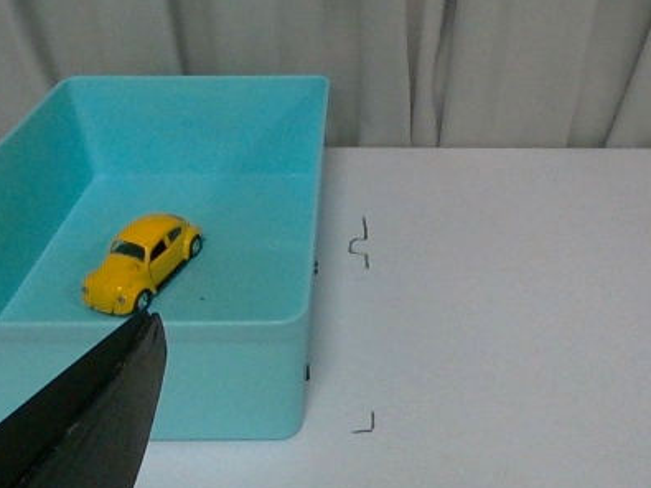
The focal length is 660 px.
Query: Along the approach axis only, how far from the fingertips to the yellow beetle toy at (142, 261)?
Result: Around 28.5 centimeters
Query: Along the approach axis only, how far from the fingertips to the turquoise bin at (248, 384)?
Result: Around 17.4 centimeters
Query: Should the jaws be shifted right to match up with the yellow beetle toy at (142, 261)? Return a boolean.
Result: False
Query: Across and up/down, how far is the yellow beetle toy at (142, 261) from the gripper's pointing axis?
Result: 15.8 centimeters left, 20.6 centimeters down
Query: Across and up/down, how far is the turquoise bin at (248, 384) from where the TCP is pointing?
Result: 6.9 centimeters left, 20.5 centimeters down
